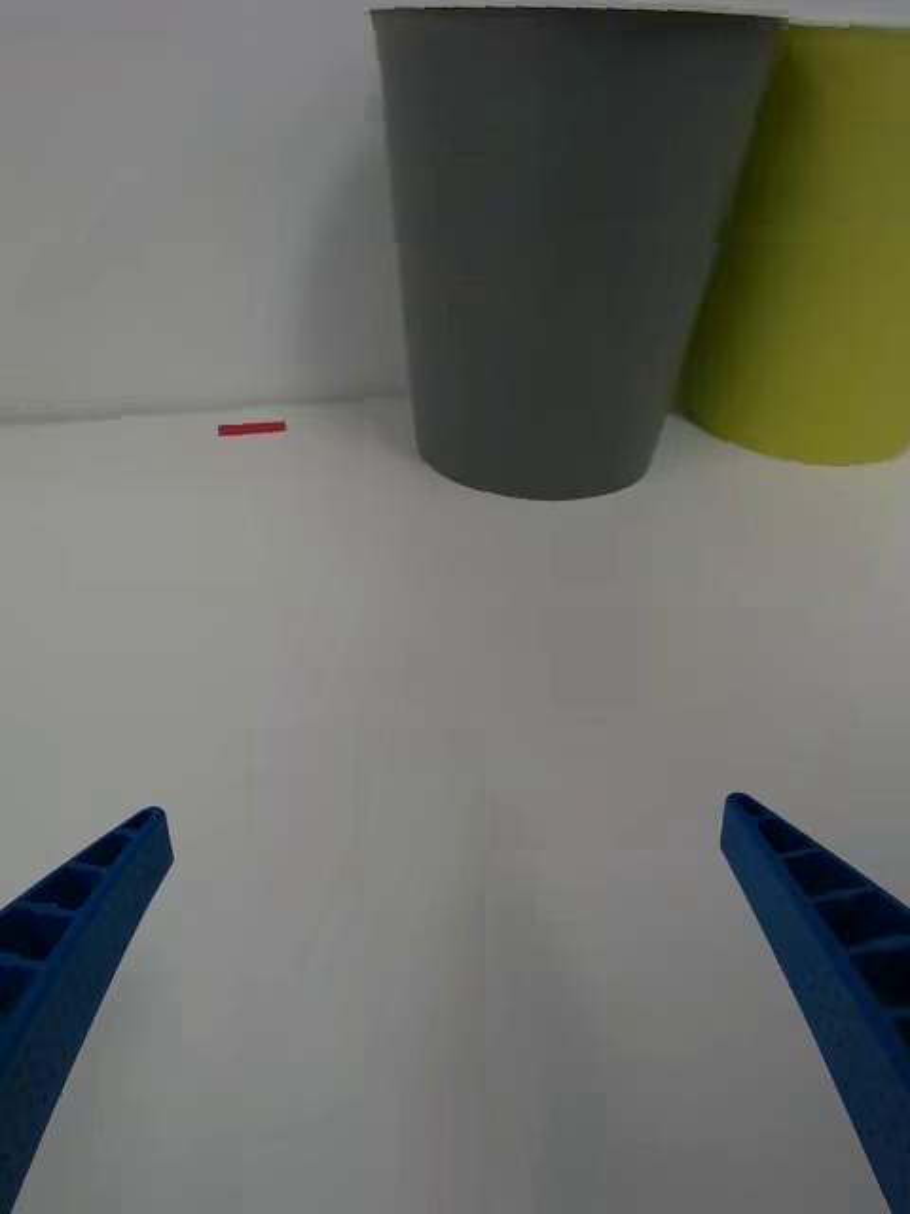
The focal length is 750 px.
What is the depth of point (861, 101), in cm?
36.9
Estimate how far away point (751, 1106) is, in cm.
17.3
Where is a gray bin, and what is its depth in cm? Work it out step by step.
Pixel: (558, 224)
Endpoints: (575, 10), (575, 496)
Size in the image = 496 − 10 = 486 px
Physical size ≈ 22.6 cm
Depth = focal length × physical size / size in the image = 750 × 22.6 / 486 = 34.9 cm
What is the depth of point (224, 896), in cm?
22.0
